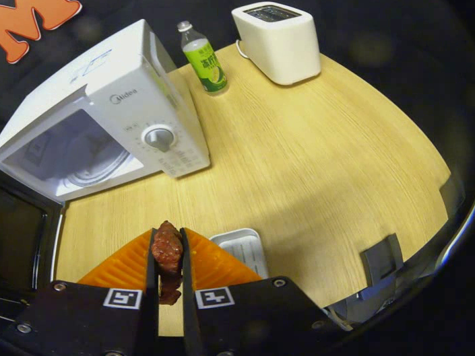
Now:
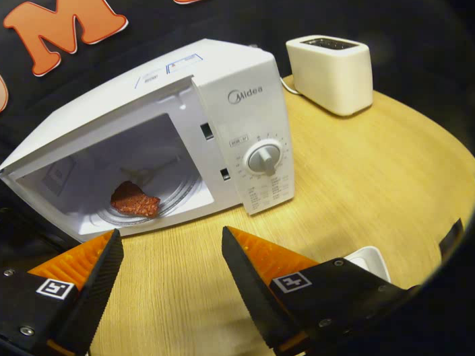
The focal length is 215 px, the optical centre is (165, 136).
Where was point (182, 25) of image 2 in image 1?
[134, 0]
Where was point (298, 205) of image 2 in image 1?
[215, 173]
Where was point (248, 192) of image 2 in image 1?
[159, 162]
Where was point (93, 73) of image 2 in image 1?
[60, 52]
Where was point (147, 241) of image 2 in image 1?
[104, 198]
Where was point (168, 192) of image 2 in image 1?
[114, 158]
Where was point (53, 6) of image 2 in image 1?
[12, 3]
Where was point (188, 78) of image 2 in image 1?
[84, 87]
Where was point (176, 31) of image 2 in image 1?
[129, 6]
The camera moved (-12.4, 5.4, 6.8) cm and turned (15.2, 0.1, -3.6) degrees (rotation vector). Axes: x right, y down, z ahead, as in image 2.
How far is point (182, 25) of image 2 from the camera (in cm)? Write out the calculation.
In image 1: (134, 0)
Lens distortion: too large to triangulate
Depth ≈ 54.0 cm
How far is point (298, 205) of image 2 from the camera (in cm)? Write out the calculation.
In image 1: (215, 173)
Lens distortion: too large to triangulate
Depth ≈ 26.5 cm
